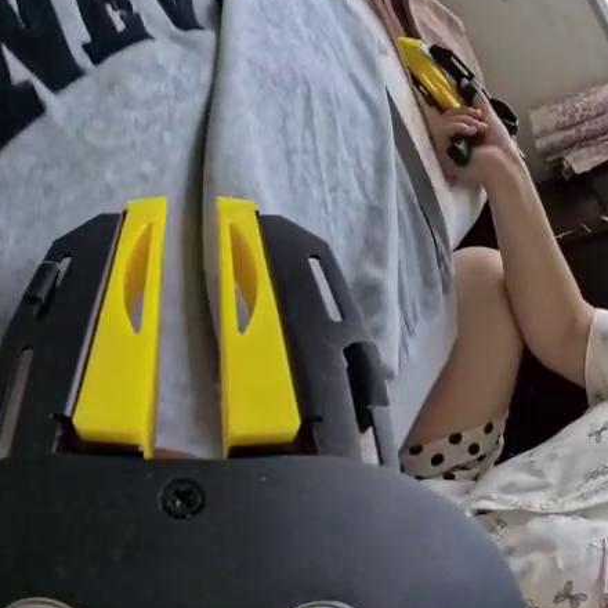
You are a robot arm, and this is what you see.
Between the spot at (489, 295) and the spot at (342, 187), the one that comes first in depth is the spot at (342, 187).
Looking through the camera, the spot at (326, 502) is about 0.060m away.
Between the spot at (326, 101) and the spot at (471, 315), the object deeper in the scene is the spot at (471, 315).
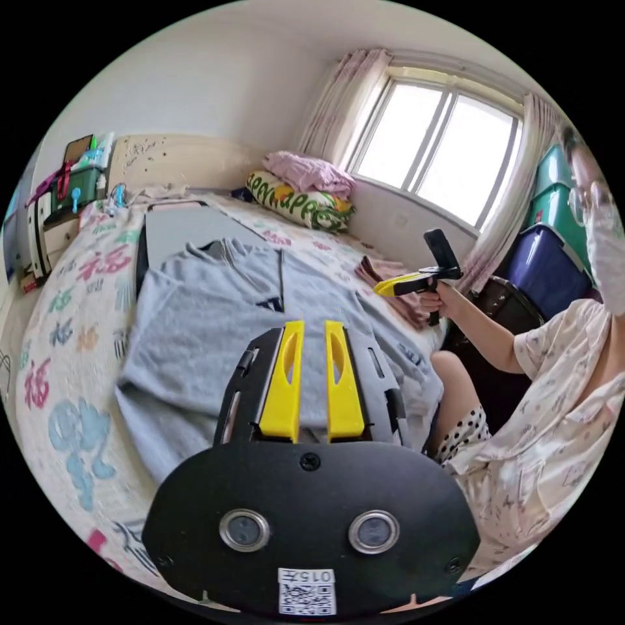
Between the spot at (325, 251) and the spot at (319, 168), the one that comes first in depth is the spot at (325, 251).
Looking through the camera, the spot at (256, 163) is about 1.826m away.
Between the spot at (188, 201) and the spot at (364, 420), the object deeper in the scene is the spot at (188, 201).
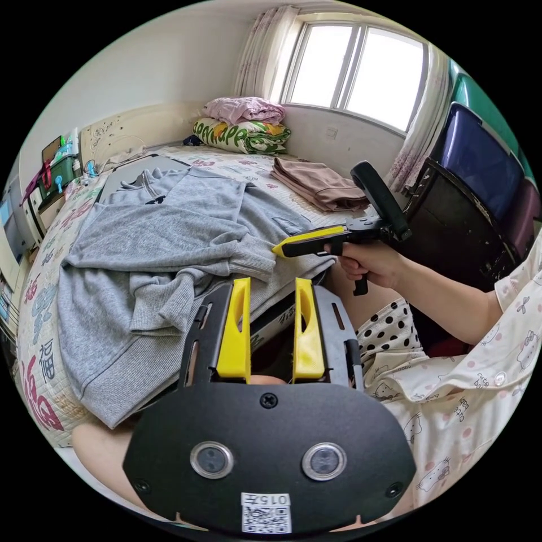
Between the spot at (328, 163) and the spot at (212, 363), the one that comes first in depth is the spot at (212, 363).
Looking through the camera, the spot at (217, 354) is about 0.067m away.
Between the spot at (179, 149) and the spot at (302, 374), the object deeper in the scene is the spot at (179, 149).
